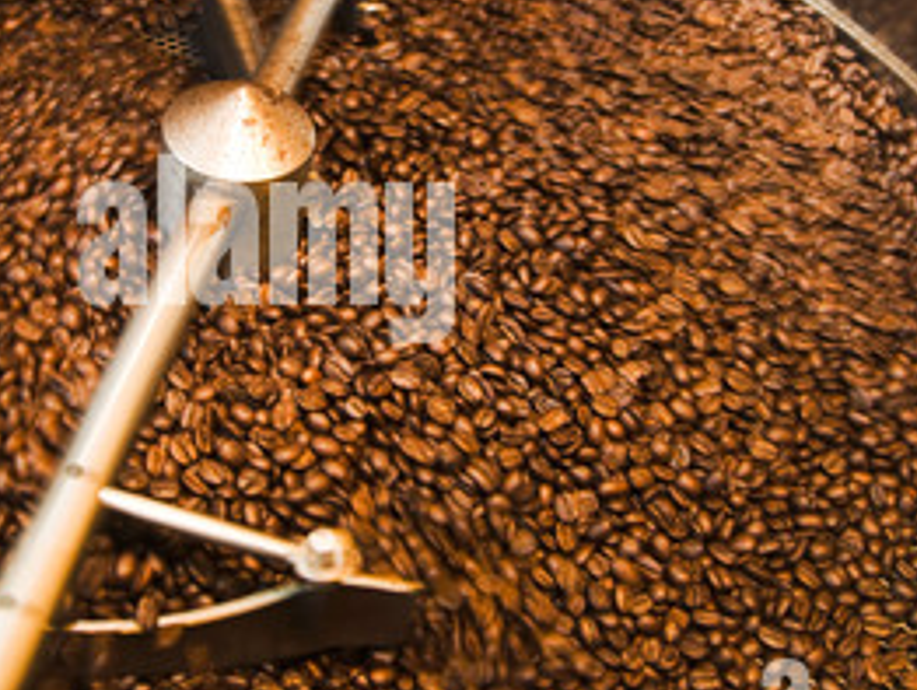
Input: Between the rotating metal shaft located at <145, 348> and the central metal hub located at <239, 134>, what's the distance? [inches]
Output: 5.8 inches
